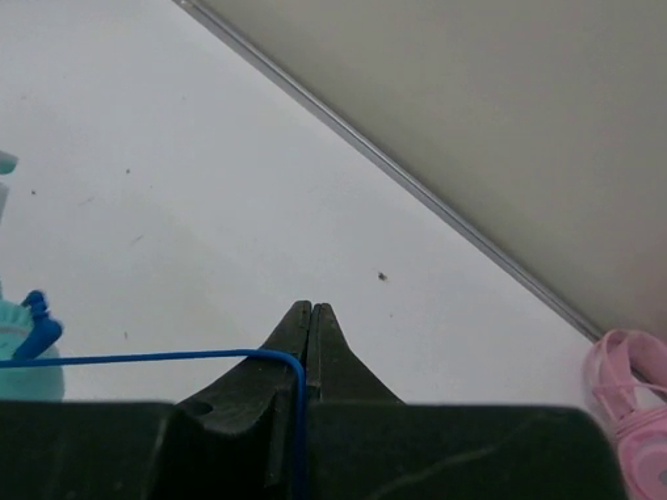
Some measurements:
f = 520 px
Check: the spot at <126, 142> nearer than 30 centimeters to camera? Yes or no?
no
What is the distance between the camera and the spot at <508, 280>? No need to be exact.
In camera coordinates, the spot at <508, 280> has a depth of 66 centimeters.
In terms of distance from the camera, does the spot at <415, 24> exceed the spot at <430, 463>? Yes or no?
yes
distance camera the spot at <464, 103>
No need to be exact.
Relative to the camera, the spot at <464, 103> sits at a depth of 62 centimeters.
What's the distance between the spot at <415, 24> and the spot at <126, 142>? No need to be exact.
Going straight from the spot at <415, 24> to the spot at <126, 142> covers 36 centimeters.
